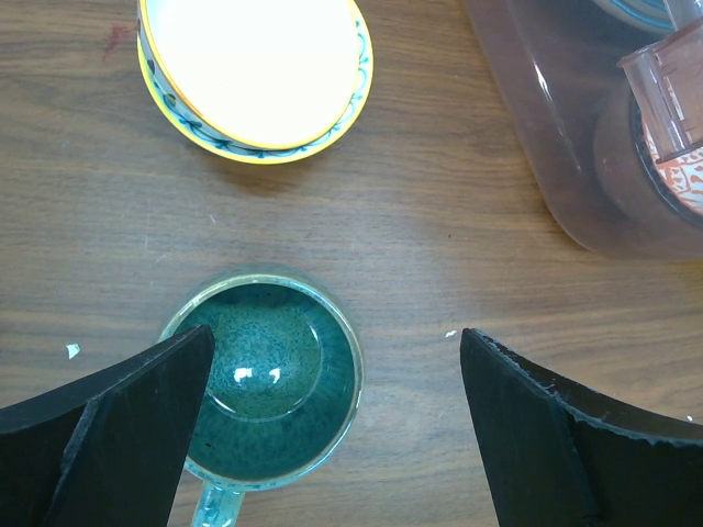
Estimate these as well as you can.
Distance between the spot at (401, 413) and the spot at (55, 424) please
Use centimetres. about 23.6 cm
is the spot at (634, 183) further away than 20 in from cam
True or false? false
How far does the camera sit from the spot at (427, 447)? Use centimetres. about 28.4 cm
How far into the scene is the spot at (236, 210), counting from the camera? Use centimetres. about 26.8 cm
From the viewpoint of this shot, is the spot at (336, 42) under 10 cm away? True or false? false
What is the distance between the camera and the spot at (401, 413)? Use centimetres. about 28.2 cm
